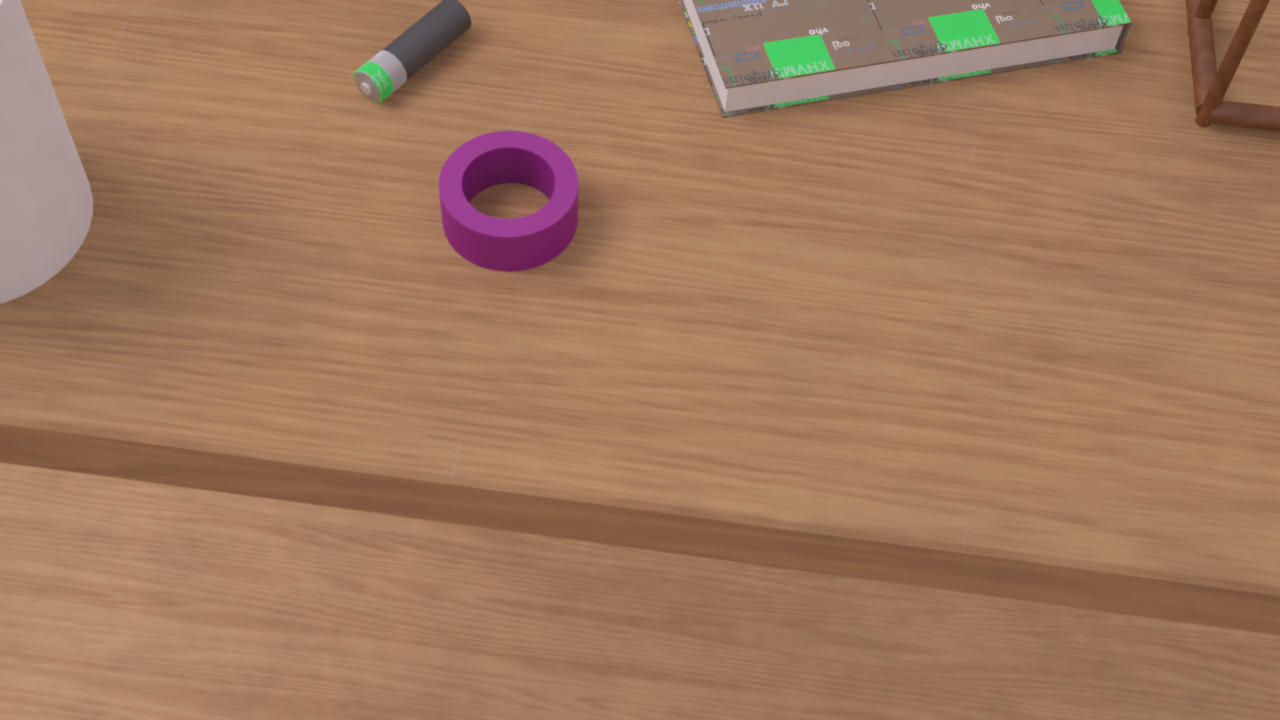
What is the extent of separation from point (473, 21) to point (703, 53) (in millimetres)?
90

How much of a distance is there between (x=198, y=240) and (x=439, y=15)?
0.125 meters

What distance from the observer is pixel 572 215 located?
55.3 cm

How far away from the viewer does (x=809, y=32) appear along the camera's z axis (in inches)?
23.69

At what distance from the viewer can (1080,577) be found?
0.505m

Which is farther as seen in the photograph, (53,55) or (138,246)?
(53,55)

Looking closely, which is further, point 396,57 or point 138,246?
point 396,57

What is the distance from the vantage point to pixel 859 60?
0.594 metres

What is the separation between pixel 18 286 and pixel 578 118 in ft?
0.667

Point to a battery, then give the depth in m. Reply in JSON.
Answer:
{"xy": [412, 50], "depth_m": 0.594}

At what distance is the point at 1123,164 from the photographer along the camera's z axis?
59.2cm

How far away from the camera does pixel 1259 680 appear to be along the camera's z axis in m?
1.336

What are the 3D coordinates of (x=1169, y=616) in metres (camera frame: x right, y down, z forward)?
(0.169, 0.082, 0.518)

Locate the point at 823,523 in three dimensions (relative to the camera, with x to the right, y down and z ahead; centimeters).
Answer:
(5.7, 5.1, 50.4)

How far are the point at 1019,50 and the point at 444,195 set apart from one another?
22.7cm

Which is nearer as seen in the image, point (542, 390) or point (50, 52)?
point (542, 390)

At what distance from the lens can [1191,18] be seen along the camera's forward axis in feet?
2.051

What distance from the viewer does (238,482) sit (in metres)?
0.527
